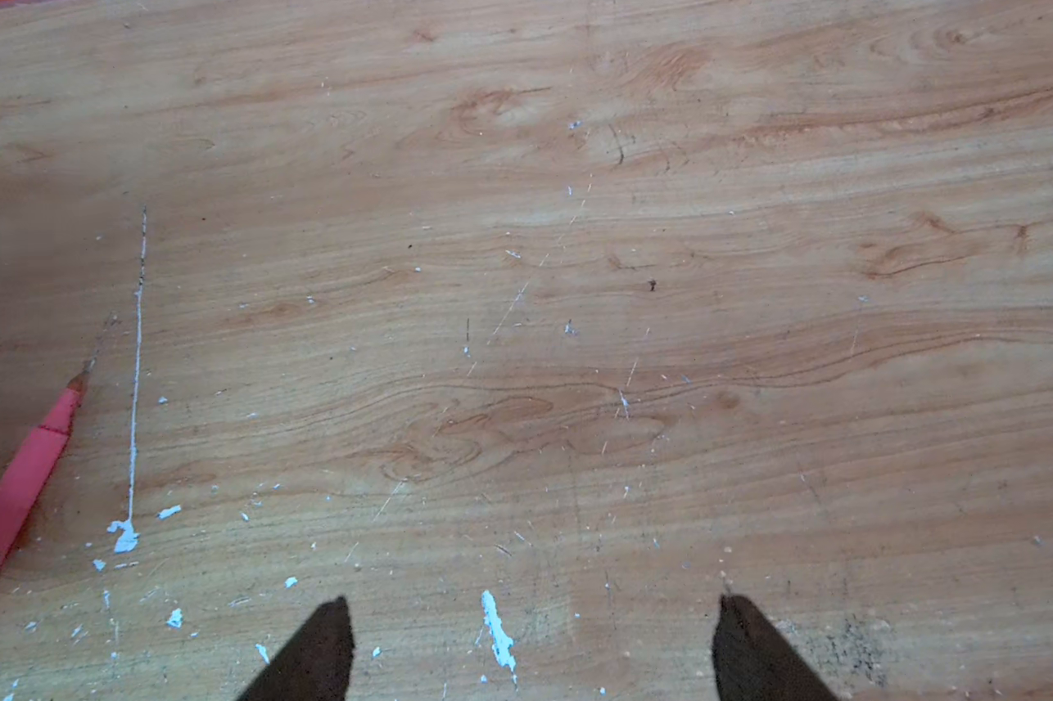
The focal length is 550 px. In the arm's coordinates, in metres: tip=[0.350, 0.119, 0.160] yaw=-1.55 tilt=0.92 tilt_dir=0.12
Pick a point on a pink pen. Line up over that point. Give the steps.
Pink pen: at (24, 479)
Where the gripper would land: (571, 608)
Gap right in the picture: about -0.247 m
Gap up in the picture: about 0.050 m
Picture right, in the arm's axes = (cos(yaw), sin(yaw)) = (cos(-1.55), sin(-1.55)) = (0.021, -1.000)
Picture up, in the arm's axes = (-sin(yaw), cos(yaw)) = (1.000, 0.021)
Move = gap right * picture right + gap up * picture up = -0.247 * (0.021, -1.000) + 0.050 * (1.000, 0.021) = (0.045, 0.248) m
New position = tip + move = (0.350, 0.119) + (0.045, 0.248) = (0.395, 0.367) m
Distance to move = sqrt(0.045^2 + 0.248^2) = 0.252 m
Lined up before the move (within 0.02 m)? 0.252 >= 0.02, so no
